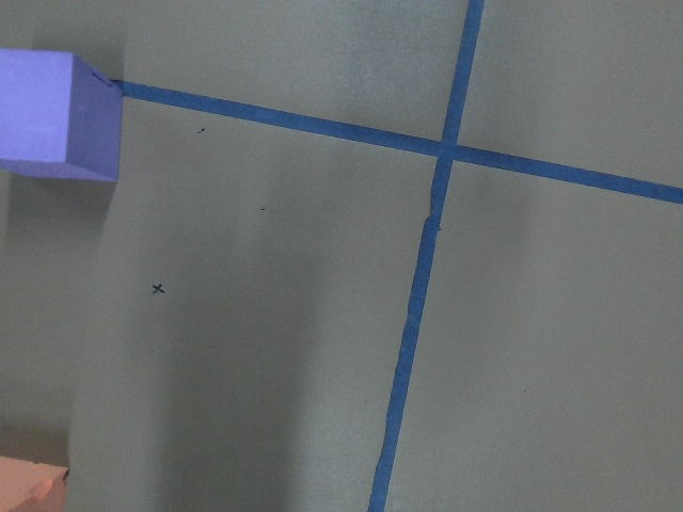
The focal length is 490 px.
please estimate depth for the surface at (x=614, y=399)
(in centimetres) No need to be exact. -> Relative to the camera, the surface at (x=614, y=399) sits at a depth of 32 centimetres.
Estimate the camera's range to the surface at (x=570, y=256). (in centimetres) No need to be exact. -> In this image, the depth of the surface at (x=570, y=256) is roughly 32 centimetres.
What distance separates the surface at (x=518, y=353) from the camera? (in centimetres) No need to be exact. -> From the viewpoint of this photo, the surface at (x=518, y=353) is 32 centimetres away.
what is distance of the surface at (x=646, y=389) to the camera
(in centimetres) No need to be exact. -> In camera coordinates, the surface at (x=646, y=389) has a depth of 32 centimetres.
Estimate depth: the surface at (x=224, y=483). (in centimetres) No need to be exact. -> By my estimate, the surface at (x=224, y=483) is 32 centimetres from the camera.
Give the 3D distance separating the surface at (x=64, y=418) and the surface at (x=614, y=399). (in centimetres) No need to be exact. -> Taking depth into account, the surface at (x=64, y=418) and the surface at (x=614, y=399) are 36 centimetres apart.
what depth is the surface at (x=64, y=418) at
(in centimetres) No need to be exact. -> Looking through the camera, the surface at (x=64, y=418) is about 32 centimetres away.
